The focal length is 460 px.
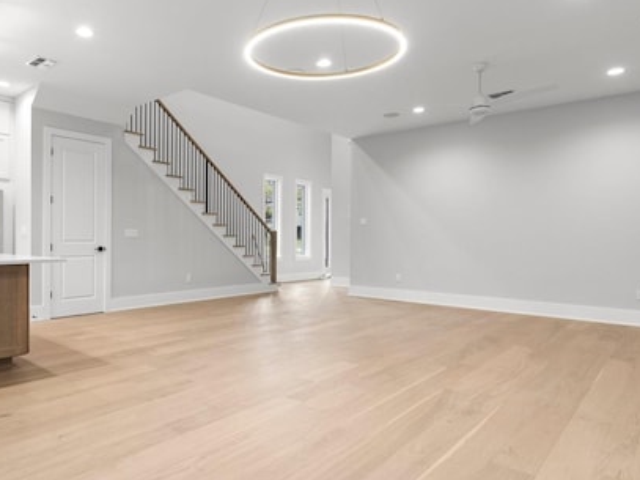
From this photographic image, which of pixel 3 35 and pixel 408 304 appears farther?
pixel 408 304

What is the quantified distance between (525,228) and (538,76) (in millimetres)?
2379

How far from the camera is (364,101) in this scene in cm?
669

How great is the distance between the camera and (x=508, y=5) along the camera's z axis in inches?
160

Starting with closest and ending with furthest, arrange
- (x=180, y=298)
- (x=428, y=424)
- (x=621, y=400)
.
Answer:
(x=428, y=424), (x=621, y=400), (x=180, y=298)

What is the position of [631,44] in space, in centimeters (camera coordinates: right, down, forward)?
(302, -193, 505)

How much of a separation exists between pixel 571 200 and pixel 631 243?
2.89 ft

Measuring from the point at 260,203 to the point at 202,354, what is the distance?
6930mm

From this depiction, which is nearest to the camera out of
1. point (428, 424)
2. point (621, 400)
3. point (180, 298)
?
point (428, 424)

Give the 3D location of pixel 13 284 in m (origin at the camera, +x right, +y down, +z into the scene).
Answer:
(-2.56, 0.37, 3.56)

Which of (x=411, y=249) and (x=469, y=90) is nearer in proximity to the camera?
(x=469, y=90)

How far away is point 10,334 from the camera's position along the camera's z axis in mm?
3524

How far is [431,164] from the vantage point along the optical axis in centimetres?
827

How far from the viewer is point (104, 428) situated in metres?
2.55

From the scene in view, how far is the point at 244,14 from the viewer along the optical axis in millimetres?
3951

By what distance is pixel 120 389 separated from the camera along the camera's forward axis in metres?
3.22

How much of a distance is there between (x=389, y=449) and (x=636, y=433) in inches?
59.1

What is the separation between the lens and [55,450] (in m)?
2.25

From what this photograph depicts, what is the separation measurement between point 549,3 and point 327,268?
945 centimetres

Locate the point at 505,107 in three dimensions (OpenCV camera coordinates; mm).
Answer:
(2655, -1941, 7238)

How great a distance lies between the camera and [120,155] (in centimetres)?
677

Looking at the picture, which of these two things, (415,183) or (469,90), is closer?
(469,90)

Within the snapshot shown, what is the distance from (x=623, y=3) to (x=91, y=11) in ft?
14.5
